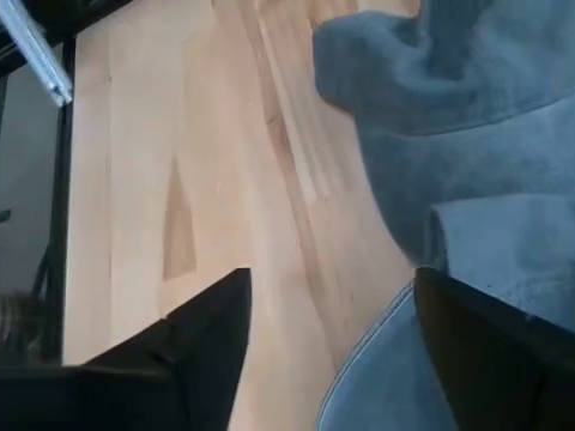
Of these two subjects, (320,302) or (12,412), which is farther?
(320,302)

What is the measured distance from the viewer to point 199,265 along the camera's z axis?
30.1 centimetres

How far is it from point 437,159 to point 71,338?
1.030 ft

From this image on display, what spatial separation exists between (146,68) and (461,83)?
1.093 feet

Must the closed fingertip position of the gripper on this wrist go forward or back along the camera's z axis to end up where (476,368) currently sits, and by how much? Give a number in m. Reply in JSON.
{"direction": "back", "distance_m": 0.034}

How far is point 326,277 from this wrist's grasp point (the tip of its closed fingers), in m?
0.151

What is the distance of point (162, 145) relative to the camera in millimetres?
363

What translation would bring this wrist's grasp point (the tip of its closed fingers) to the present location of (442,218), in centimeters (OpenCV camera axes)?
(5.3, -1.7, 5.8)

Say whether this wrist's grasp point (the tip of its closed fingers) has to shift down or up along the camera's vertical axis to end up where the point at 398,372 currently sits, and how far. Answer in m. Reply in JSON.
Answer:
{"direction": "down", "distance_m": 0.057}

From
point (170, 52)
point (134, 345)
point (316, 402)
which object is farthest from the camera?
point (170, 52)

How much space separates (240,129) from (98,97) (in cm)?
20.0

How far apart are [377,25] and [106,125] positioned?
0.297 metres

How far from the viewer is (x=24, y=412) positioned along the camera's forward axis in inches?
1.41

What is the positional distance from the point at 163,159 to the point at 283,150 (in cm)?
12.0

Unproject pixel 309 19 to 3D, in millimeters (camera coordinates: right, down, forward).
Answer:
(20, -175, 346)

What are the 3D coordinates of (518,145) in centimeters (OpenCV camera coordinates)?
(11.6, -3.5, 19.0)

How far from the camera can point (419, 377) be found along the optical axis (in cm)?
17.9

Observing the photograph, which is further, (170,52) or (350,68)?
(170,52)

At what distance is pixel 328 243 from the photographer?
0.265 meters

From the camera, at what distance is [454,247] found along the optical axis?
0.168 m

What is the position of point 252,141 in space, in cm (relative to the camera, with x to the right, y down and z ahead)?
(-2.9, -6.1, 32.3)

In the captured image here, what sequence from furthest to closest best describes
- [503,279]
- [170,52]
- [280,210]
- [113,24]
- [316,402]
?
1. [113,24]
2. [170,52]
3. [280,210]
4. [316,402]
5. [503,279]

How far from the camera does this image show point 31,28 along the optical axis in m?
0.439

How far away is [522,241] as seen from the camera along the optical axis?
17.3cm

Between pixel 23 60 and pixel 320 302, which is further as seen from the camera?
pixel 23 60

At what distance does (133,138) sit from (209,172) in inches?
4.20

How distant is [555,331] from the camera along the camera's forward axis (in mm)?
66
